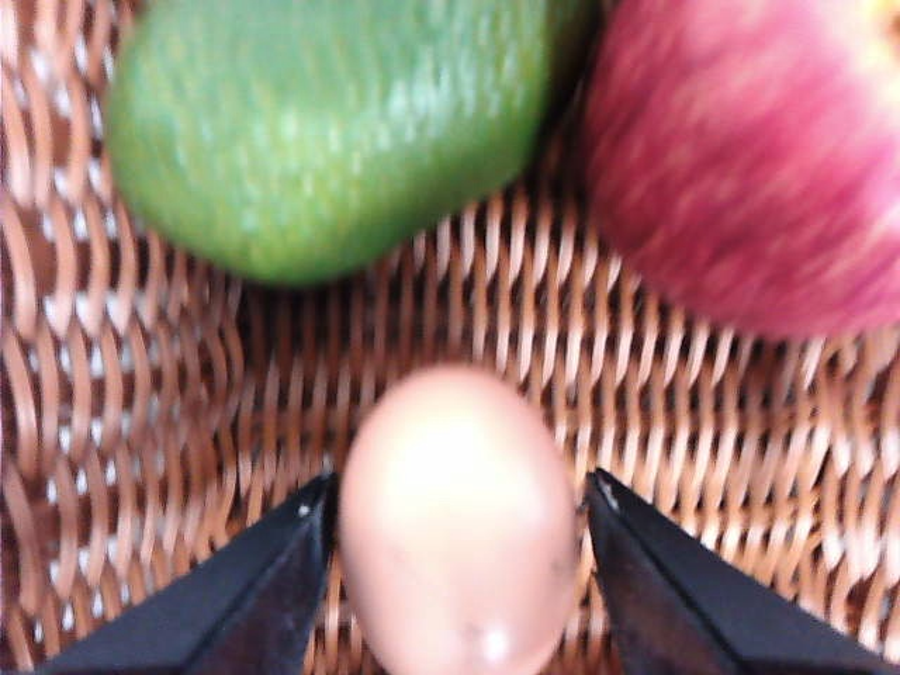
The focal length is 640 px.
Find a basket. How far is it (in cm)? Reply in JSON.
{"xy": [176, 393], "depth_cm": 12.5}
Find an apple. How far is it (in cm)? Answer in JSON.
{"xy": [741, 120], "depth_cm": 7.4}
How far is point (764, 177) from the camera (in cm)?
7.4
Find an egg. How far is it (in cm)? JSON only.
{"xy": [457, 506], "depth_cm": 9.9}
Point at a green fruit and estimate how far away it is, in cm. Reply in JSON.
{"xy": [288, 137], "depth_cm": 8.6}
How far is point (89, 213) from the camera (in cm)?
10.7
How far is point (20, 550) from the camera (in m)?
0.098
